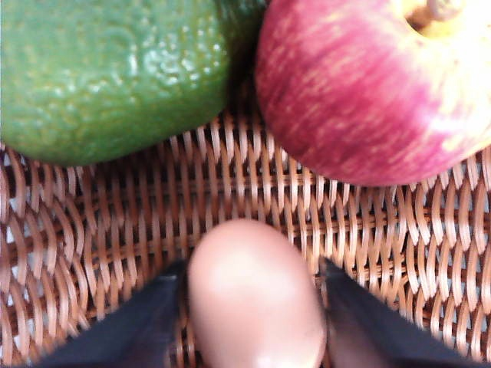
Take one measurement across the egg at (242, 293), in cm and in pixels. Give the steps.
True size ≈ 4.1 cm
Edges: (189, 293), (317, 293)
Apparent size = 317 − 189 = 128 px
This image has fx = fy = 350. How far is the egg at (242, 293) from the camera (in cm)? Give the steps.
Distance from the camera = focal length × true size ÷ apparent size = 350 × 4.1 ÷ 128 = 11.2 cm
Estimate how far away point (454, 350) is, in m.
0.072
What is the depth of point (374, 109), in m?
0.070
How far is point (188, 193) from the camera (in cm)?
13.6
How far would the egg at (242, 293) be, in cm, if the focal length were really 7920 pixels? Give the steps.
Distance from the camera = focal length × true size ÷ apparent size = 7920 × 4.1 ÷ 128 = 253.7 cm
